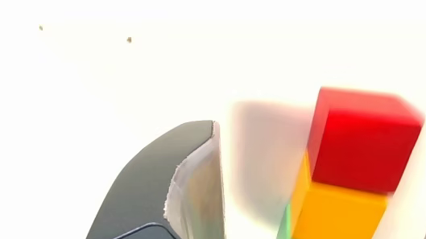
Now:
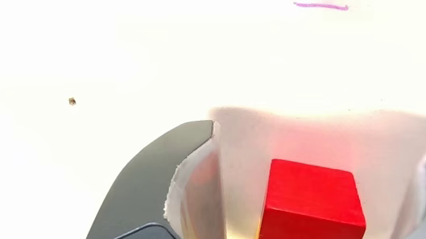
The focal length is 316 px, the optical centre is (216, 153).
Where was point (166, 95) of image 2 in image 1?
[223, 26]
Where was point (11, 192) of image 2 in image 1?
[56, 143]
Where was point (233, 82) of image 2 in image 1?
[289, 9]
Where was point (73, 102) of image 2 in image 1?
[130, 41]
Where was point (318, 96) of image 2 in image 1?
[368, 17]
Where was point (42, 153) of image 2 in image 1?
[93, 97]
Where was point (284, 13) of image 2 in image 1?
out of view
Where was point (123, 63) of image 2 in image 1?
out of view
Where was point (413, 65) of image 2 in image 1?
out of view
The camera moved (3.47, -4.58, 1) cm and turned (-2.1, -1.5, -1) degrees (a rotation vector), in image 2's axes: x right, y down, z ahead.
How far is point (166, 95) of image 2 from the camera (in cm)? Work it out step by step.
Same point in image 1: (223, 26)
Lens distortion: small
With the camera's turn undone = (223, 26) rotated by (2.1, 1.5, 1) degrees = (234, 12)
Parallax in y = 12 − 95 = -83 px
Pixels from centre = 12 − 153 = -141 px
Depth = (focal length × move down − pixels from centre × move ahead) ÷ parallax = (316 × (-4.58) − (-141) × 1) ÷ (-83) = (-1447.28 − (-141)) ÷ (-83) = -1306.28 ÷ (-83) = 15.7 cm
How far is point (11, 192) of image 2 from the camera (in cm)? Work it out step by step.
Same point in image 1: (56, 143)
Lens distortion: small
With the camera's turn undone = (56, 143) rotated by (2.1, 1.5, 1) degrees = (66, 129)
Parallax in y = 129 − 192 = -63 px
Pixels from centre = 129 − 153 = -24 px
Depth = (focal length × move down − pixels from centre × move ahead) ÷ parallax = (316 × (-4.58) − (-24) × 1) ÷ (-63) = (-1447.28 − (-24)) ÷ (-63) = -1423.28 ÷ (-63) = 22.6 cm
